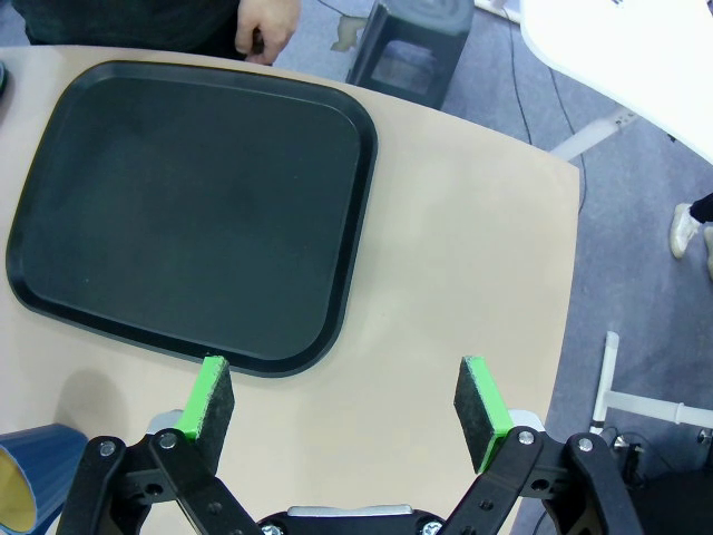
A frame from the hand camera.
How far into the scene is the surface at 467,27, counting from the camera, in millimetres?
~933 millimetres
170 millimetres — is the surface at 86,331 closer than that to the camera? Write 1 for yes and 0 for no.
0
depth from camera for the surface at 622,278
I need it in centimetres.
~135.0 centimetres
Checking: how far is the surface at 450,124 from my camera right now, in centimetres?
~38.6 centimetres
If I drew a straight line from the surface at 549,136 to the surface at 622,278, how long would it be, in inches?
~24.7 inches
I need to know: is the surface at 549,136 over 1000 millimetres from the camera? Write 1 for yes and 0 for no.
1
